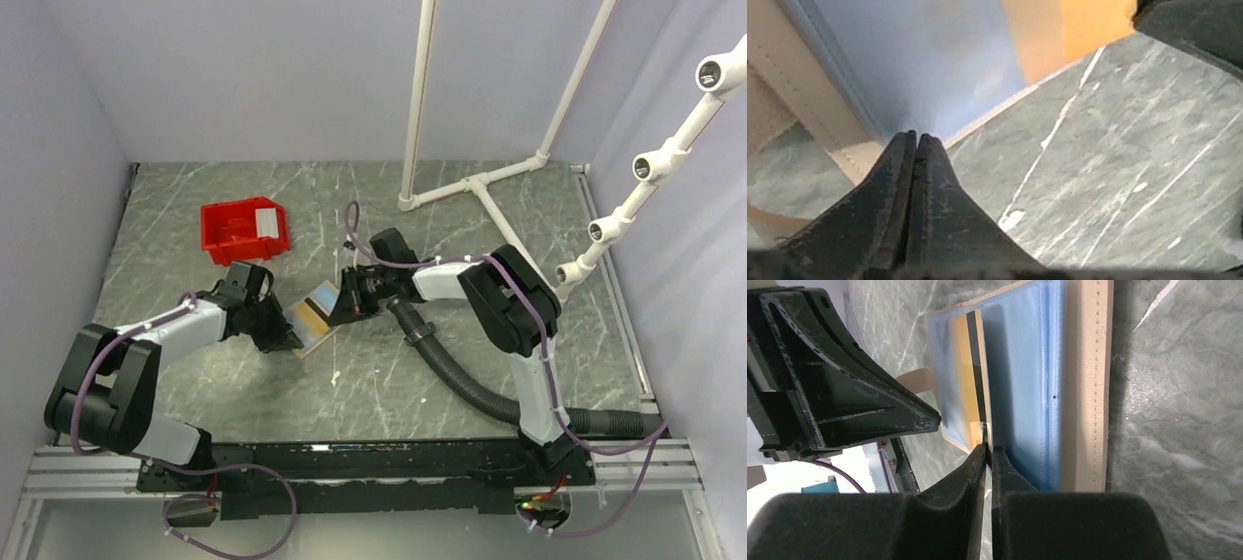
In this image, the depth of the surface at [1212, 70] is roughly 24.6 cm.
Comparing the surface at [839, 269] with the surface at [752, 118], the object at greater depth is the surface at [752, 118].
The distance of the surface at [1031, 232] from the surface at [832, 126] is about 13.3 cm.
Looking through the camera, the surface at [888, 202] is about 9.8 cm away.
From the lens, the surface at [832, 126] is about 13.8 cm away.
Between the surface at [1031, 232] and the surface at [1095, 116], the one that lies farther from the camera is the surface at [1031, 232].
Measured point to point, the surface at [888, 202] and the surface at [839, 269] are 2.7 cm apart.
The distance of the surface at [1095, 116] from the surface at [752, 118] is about 12.6 cm.
